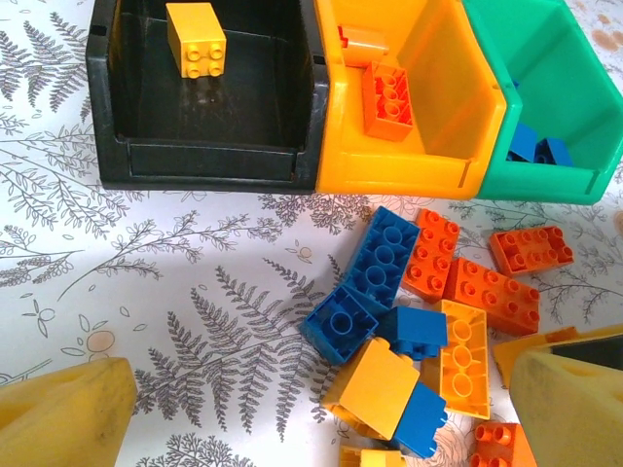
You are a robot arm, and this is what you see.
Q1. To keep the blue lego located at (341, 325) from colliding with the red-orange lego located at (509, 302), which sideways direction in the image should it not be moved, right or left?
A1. right

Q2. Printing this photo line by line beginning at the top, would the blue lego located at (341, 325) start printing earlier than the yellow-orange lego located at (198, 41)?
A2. no

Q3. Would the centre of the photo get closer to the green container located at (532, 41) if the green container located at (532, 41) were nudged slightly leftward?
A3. yes

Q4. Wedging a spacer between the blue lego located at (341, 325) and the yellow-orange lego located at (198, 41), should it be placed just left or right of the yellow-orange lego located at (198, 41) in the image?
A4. right

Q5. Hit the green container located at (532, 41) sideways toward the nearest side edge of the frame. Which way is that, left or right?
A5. right

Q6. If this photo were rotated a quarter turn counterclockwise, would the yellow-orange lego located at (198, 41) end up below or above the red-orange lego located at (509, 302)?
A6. below

